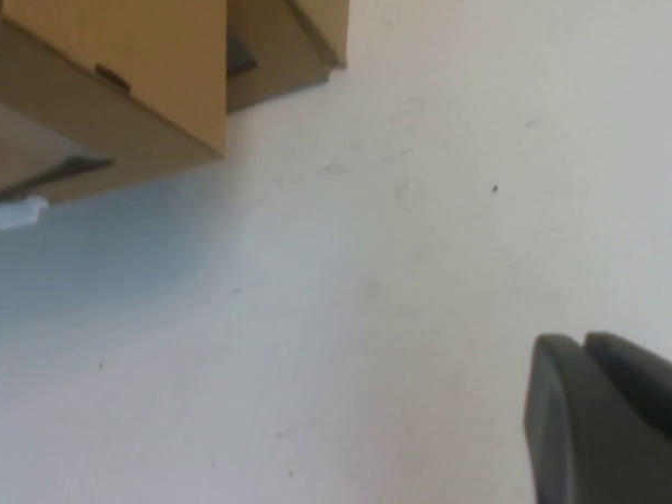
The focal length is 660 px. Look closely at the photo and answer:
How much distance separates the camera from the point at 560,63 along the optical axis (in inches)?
16.40

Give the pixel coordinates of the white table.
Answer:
(366, 318)

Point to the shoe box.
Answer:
(117,78)

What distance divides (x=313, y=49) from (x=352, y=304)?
7.82 inches

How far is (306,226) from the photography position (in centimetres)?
44.8

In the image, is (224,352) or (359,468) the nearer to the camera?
(359,468)

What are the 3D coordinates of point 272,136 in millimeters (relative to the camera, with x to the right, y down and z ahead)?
(-49, -89, 506)

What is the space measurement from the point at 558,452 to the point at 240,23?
1.392 ft

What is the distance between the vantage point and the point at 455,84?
448 mm

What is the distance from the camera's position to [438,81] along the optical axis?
1.497 feet

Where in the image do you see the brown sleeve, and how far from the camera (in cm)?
[280, 46], 48.0 cm

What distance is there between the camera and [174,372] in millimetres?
439

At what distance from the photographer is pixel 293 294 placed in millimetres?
425

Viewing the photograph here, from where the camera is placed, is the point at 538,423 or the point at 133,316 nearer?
the point at 538,423

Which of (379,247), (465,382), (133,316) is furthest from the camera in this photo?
(133,316)

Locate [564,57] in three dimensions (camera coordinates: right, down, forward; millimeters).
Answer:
(142, -122, 418)

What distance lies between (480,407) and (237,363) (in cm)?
15.9

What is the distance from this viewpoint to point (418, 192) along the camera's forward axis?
1.375 ft

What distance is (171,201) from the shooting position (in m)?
0.524

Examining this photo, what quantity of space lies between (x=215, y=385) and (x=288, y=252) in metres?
0.100
